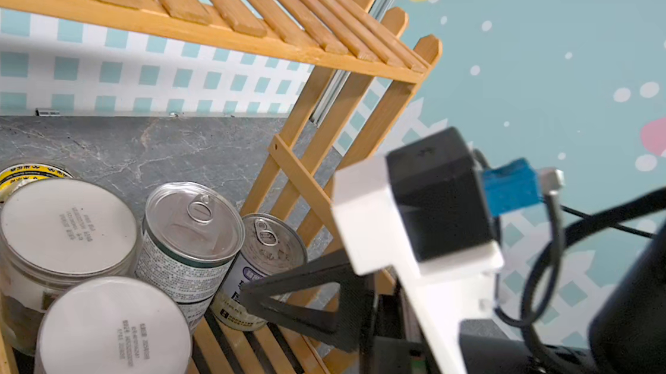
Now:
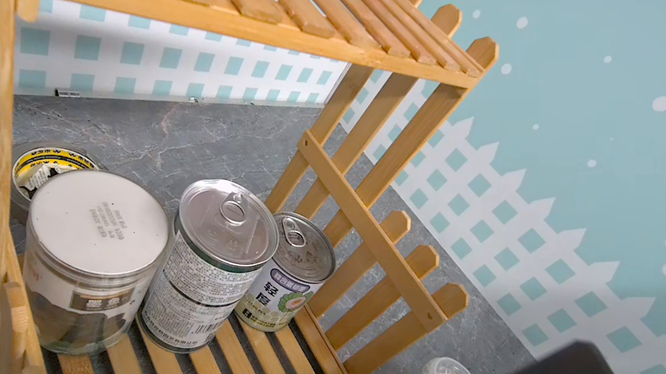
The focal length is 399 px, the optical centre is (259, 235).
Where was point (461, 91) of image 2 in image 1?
[411, 87]
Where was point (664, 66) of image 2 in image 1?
[621, 59]
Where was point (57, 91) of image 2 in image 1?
[37, 111]
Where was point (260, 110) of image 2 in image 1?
[240, 122]
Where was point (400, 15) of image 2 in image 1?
[346, 18]
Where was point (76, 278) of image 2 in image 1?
[46, 279]
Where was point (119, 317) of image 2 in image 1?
hidden
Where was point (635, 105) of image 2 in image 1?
[597, 98]
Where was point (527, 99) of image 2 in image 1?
[496, 98]
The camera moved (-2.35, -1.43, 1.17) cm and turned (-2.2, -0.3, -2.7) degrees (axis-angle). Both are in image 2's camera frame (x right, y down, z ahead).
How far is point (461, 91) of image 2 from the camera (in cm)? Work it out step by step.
Same point in image 1: (411, 87)
Lens distortion: small, but non-square pixels can throw off triangulation
Depth by eye ≈ 28.8 cm
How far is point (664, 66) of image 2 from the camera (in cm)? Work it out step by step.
Same point in image 1: (621, 59)
Lens distortion: small, but non-square pixels can throw off triangulation
Depth by eye ≈ 52.6 cm
